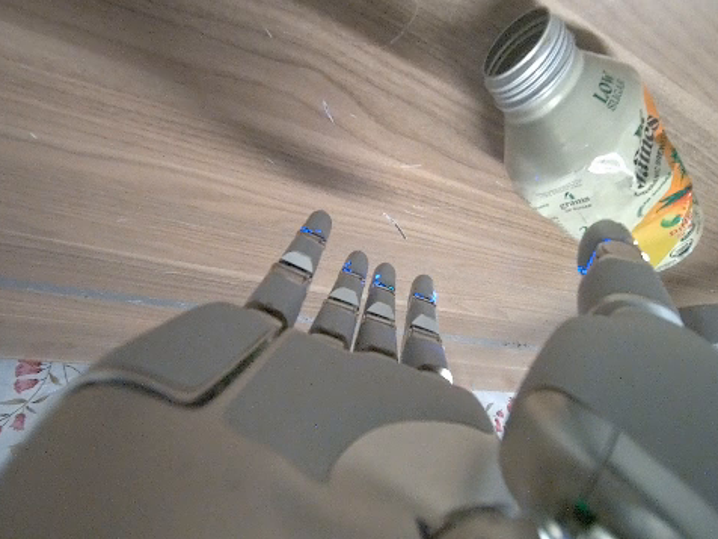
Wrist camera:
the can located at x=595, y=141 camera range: 0.141 meters
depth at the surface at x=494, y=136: 0.210 meters
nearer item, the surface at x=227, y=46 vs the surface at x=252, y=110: the surface at x=227, y=46
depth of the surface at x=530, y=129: 0.152 meters
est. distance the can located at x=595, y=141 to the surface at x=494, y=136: 0.076 meters
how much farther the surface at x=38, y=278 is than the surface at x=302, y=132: 0.140 meters
